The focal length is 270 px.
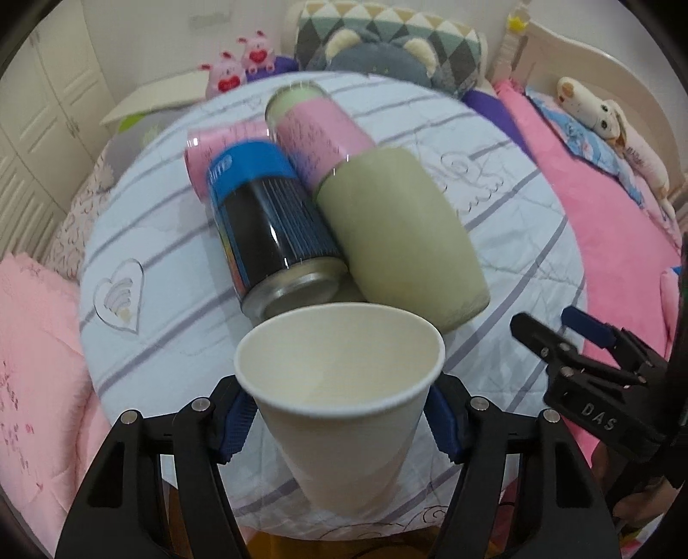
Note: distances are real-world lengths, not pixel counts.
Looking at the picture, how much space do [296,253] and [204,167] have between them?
0.109 meters

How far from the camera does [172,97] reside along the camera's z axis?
76.5 cm

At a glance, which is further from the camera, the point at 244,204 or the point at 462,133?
the point at 462,133

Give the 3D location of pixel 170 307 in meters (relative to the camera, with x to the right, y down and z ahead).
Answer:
(-0.122, 0.018, 0.165)

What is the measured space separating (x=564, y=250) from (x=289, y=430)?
11.50 inches

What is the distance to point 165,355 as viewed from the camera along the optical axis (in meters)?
0.151

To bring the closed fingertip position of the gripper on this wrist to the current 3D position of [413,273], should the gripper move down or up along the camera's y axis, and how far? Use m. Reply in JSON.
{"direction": "up", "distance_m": 0.039}

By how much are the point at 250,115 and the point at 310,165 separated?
186 mm

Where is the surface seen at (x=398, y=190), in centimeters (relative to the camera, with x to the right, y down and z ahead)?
(3.1, -4.8, 12.9)

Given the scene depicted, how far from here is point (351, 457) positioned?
0.071 m

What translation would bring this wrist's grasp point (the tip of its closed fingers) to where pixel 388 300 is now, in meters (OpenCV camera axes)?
(0.026, -0.026, 0.003)

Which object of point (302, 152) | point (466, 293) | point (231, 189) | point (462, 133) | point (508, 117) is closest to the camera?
point (466, 293)

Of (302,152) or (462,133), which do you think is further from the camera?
(462,133)

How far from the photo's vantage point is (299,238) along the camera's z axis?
12.8cm

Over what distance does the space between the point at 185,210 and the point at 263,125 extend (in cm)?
10.0

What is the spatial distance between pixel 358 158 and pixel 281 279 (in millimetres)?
78

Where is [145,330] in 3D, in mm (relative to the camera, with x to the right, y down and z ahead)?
(-142, 36, 156)

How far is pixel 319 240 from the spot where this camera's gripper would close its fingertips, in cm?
5.7

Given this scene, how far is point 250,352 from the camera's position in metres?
0.087

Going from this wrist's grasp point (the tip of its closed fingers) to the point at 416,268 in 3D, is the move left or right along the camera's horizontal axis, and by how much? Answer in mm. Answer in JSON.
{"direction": "right", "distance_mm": 37}

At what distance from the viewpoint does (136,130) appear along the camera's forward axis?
27.44 inches

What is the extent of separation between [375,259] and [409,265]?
0.060 feet

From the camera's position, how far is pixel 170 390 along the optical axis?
141mm

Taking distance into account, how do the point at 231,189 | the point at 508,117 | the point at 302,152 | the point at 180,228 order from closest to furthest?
the point at 231,189 < the point at 302,152 < the point at 180,228 < the point at 508,117

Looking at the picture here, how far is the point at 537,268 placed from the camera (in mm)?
189

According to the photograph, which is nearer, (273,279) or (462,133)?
(273,279)

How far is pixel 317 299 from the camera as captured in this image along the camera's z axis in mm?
155
